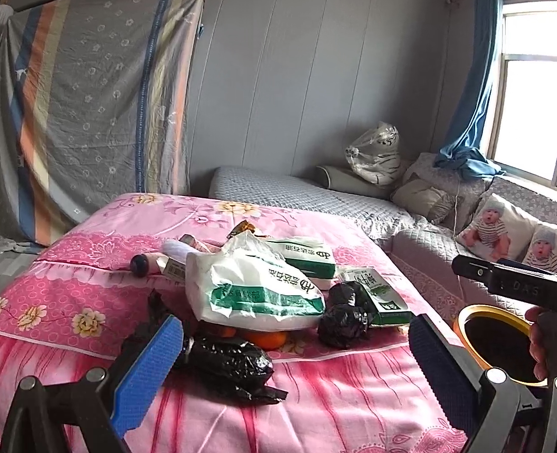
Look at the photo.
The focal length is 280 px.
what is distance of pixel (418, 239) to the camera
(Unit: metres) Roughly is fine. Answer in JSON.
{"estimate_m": 1.25}
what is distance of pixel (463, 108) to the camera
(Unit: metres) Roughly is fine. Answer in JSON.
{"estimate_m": 1.67}
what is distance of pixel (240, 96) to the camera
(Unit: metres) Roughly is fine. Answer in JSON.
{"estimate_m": 1.89}
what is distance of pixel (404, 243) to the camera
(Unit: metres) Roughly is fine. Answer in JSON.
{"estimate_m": 1.32}
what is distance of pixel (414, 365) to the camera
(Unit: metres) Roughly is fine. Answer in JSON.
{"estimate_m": 0.28}
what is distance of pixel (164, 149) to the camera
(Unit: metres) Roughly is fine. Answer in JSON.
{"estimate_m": 1.42}
